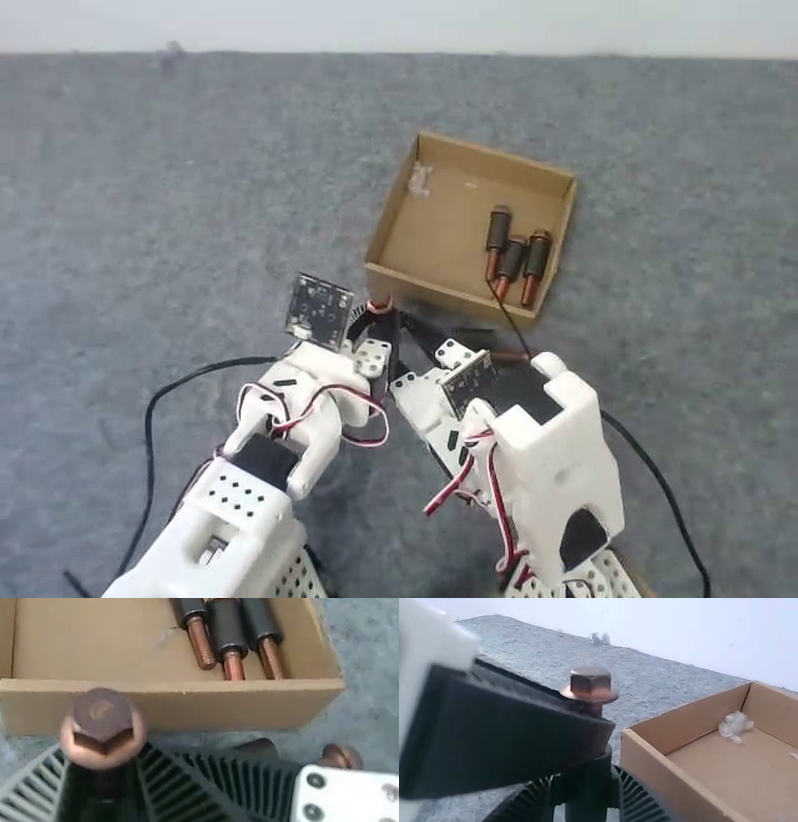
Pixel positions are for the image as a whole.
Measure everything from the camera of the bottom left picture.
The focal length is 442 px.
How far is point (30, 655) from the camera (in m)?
0.231
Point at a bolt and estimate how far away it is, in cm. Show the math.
Pixel: (102, 725)
Edge pixels: (84, 766), (123, 697)
Apparent span = sqrt((123 - 84)^2 + (766 - 697)^2) = 79 px
True span: about 1.9 cm
Depth = focal length * true span / apparent span = 442 * 1.9 / 79 = 10.6 cm
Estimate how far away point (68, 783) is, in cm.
10.2
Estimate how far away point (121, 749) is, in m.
0.106
